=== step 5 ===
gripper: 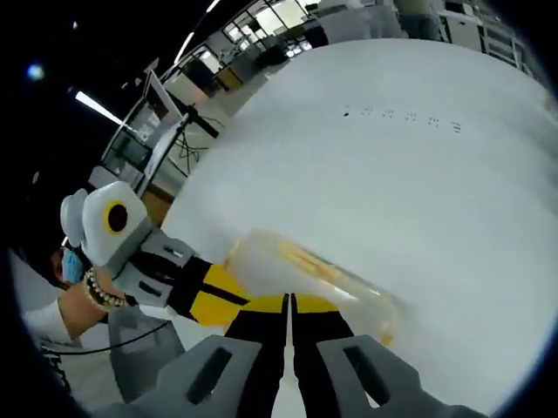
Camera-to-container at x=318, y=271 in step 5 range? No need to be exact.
about 9 inches
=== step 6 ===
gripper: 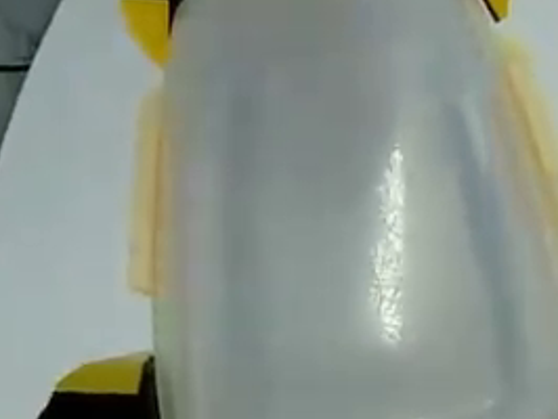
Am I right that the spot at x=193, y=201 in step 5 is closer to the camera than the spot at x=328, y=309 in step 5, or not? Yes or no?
no
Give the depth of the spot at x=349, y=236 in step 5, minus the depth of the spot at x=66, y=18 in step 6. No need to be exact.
-3 inches
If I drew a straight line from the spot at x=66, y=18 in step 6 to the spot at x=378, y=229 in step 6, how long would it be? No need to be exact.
about 12 inches
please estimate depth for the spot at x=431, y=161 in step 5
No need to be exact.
about 7 inches
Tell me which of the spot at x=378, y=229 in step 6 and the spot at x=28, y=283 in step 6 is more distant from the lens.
the spot at x=28, y=283 in step 6
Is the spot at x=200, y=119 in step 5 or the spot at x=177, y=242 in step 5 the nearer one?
the spot at x=177, y=242 in step 5
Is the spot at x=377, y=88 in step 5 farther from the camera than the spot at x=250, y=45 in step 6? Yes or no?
yes
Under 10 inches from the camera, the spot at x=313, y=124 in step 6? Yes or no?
yes
